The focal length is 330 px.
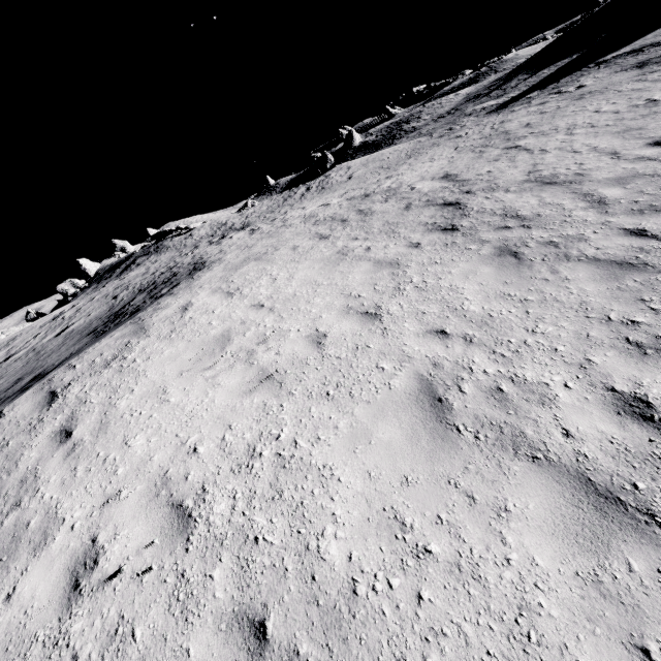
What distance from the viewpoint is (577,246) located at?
237 inches

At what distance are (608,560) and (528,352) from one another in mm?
2420

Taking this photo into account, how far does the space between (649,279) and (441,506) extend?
15.2 ft

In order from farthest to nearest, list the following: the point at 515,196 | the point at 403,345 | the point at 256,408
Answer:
the point at 515,196 → the point at 403,345 → the point at 256,408

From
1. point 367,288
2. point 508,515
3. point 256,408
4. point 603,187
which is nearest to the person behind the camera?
point 508,515

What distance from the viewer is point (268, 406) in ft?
15.6

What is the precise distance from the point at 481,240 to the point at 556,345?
12.5 ft

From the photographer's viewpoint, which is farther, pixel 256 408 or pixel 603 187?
pixel 603 187

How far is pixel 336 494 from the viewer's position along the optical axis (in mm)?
3406

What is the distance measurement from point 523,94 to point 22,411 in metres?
33.2

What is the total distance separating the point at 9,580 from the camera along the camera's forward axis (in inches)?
138

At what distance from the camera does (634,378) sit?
366cm

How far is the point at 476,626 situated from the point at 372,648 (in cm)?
77

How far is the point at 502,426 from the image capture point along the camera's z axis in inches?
142

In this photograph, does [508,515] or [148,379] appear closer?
[508,515]

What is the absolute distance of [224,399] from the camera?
16.6ft

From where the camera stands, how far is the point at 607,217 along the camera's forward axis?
6543 millimetres

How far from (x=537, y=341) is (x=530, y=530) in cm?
258

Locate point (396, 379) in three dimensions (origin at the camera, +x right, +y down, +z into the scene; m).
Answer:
(0.90, 0.67, 4.54)

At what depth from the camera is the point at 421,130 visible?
39156 millimetres

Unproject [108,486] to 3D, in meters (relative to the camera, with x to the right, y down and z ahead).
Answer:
(-2.77, 1.95, 4.12)

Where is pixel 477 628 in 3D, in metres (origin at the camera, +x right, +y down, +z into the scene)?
(1.06, 2.14, 2.37)

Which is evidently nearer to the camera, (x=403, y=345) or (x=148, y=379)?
(x=403, y=345)
